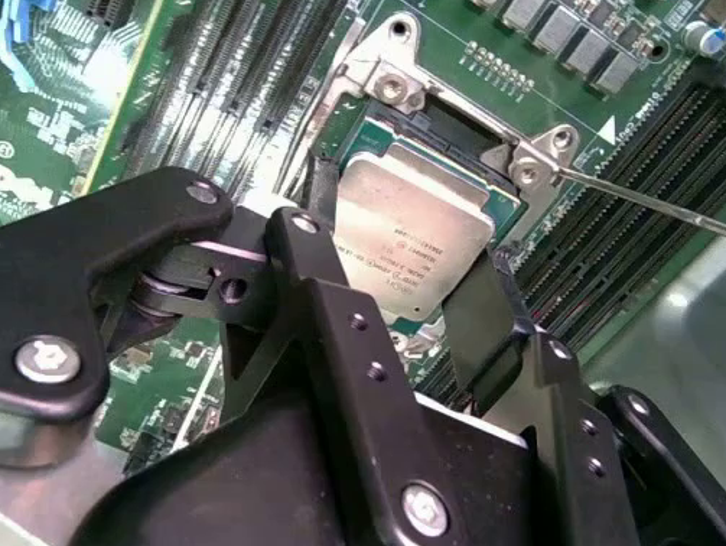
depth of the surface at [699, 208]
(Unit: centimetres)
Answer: Maybe 17.2 cm.
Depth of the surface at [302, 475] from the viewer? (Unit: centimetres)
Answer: Roughly 6.5 cm.
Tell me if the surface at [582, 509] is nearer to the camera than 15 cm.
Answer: Yep.
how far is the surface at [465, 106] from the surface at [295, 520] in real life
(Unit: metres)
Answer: Straight line: 0.121 m.
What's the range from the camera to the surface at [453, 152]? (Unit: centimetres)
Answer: Maybe 16.2 cm.
